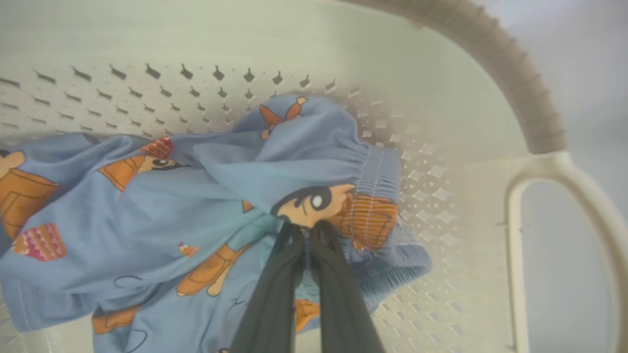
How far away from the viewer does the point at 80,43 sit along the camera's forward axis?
0.086 m

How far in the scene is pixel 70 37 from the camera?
0.083m

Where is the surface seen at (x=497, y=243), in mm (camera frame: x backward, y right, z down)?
(-113, 87, 26)

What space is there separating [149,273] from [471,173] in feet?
0.527

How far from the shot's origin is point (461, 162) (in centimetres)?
11.8

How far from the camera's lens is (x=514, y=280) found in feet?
0.349

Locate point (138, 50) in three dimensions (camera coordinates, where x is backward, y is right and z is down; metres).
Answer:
(-0.094, -0.073, -0.057)

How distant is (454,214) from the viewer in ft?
0.423

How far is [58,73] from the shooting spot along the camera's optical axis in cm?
9.4

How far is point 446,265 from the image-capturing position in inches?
5.38

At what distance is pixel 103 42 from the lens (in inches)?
3.48

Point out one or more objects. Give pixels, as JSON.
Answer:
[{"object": "basket", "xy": [535, 162]}, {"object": "light blue clothes", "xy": [146, 206]}]
